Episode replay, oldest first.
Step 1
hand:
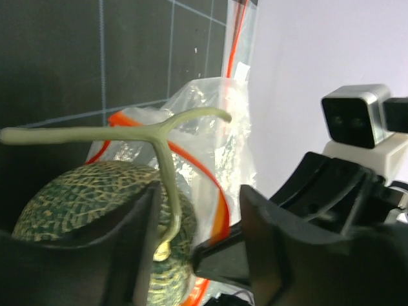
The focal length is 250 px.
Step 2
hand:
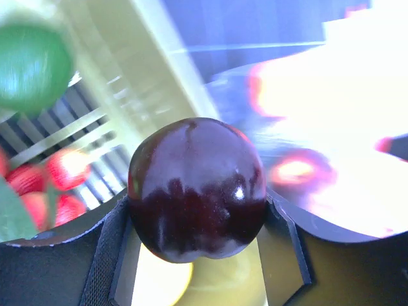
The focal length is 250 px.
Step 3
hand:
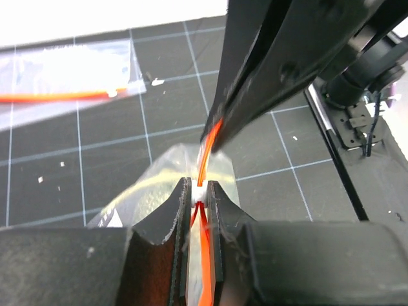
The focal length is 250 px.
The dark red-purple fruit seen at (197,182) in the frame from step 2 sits 0.092 metres from the camera.
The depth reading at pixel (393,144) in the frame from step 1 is 0.173 metres.
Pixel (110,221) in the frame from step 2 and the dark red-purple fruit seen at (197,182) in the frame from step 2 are 0.033 metres apart.
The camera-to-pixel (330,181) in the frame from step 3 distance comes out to 0.398 metres.
